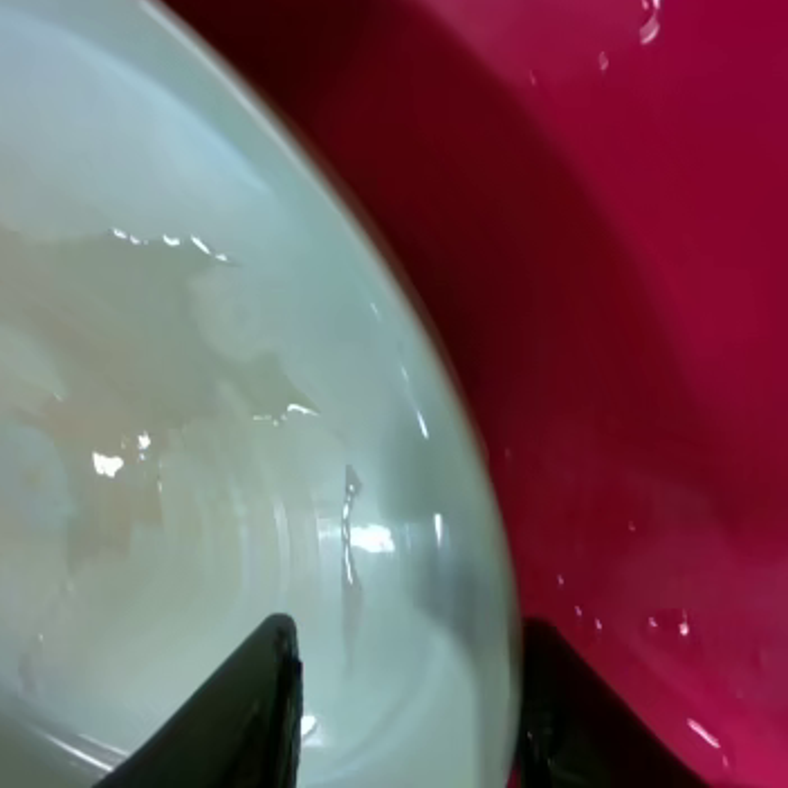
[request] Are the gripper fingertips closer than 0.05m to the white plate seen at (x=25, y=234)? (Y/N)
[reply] N.
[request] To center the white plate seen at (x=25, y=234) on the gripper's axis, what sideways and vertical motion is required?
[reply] Left 0.056m; up 0.047m.
